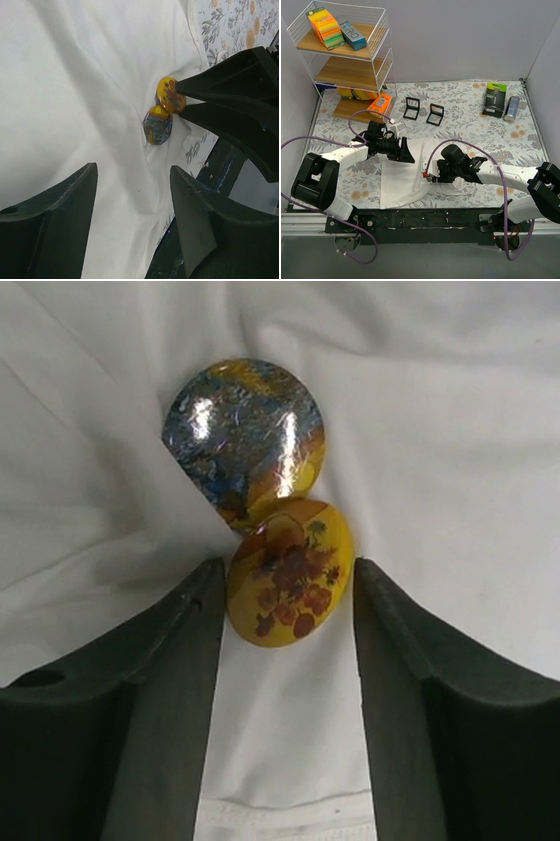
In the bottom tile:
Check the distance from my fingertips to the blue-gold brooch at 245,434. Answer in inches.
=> roughly 1.5 inches
